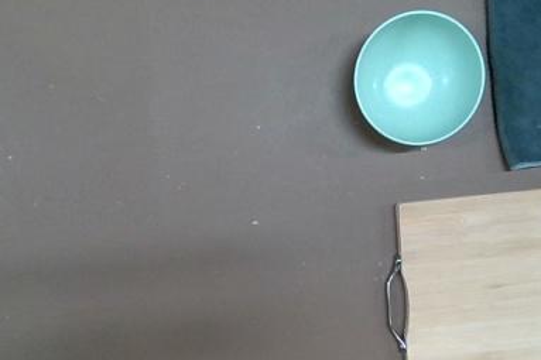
width of the mint-green bowl @ x=421, y=68 (inches) = 5.2
the wooden cutting board @ x=509, y=297 to the mint-green bowl @ x=421, y=68 dist (inches) = 11.0
